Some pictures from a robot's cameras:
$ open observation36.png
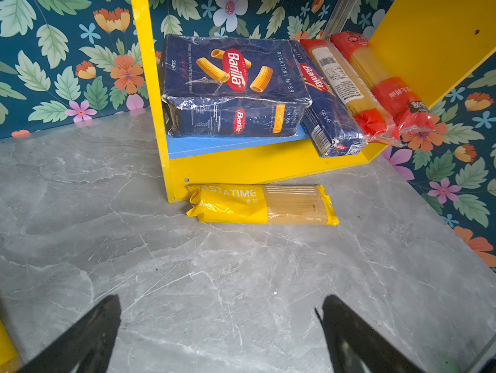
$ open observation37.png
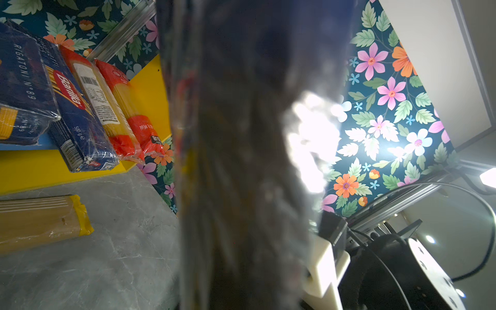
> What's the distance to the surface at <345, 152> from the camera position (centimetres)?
63.3 cm.
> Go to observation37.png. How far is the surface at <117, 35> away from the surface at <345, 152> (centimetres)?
87.7 cm.
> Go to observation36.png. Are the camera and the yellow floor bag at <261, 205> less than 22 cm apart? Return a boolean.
False
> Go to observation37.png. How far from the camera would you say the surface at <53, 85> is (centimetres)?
27.6 cm.
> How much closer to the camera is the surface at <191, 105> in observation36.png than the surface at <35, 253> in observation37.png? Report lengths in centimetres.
4.2 cm.
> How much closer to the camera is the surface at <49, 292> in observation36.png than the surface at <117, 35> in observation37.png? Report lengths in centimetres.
29.3 cm.
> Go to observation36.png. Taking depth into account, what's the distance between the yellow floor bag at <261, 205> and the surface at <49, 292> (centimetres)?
36.8 cm.
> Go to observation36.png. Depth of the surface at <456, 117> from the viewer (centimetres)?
52.7 cm.
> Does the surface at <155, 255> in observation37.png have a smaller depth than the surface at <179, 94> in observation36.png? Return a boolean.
False
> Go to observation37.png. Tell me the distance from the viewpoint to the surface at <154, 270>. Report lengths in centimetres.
45.8 cm.
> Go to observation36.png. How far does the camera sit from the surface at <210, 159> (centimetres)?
45.7 cm.
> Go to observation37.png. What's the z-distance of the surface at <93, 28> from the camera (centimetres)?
52.4 cm.
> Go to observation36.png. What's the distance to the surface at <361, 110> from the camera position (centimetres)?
36.3 cm.
